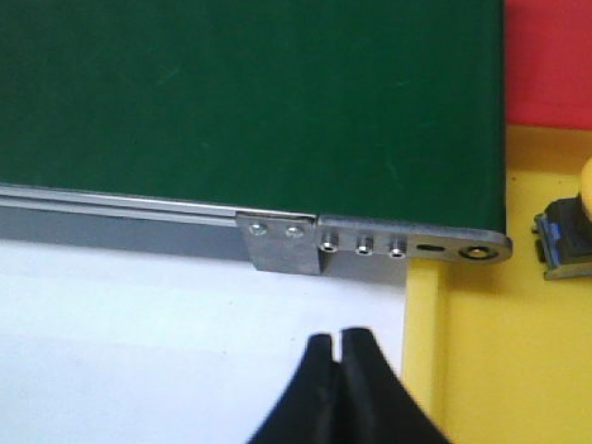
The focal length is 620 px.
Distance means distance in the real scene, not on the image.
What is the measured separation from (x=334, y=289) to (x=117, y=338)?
0.356 ft

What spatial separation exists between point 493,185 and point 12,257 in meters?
0.242

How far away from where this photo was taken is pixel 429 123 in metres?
0.268

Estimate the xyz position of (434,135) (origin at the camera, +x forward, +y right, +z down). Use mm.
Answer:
(266, 60, -37)

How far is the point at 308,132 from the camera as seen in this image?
0.270m

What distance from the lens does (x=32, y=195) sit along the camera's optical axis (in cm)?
26.9

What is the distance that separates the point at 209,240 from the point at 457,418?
0.150m

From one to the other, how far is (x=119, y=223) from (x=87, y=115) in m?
0.073

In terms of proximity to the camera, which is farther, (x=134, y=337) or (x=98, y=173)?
(x=134, y=337)

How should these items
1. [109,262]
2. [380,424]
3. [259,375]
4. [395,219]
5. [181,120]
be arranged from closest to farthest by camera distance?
[380,424] < [395,219] < [181,120] < [259,375] < [109,262]

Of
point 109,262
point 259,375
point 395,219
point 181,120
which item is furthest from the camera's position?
point 109,262

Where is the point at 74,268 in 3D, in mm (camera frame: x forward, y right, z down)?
(327, -113, 24)

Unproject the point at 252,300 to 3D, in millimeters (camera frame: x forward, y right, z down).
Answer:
(315, -22, 39)

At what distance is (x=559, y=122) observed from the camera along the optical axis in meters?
0.308

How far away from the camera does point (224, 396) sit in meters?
0.298

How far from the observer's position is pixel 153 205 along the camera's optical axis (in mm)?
264

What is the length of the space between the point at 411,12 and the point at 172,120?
0.403ft

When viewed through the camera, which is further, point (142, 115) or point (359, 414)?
point (142, 115)

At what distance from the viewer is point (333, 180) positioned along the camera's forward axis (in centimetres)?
26.0

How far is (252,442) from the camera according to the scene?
79mm

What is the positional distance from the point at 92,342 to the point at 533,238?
22.6 centimetres

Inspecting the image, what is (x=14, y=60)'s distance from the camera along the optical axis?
292 mm

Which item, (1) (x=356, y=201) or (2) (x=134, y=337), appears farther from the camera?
(2) (x=134, y=337)
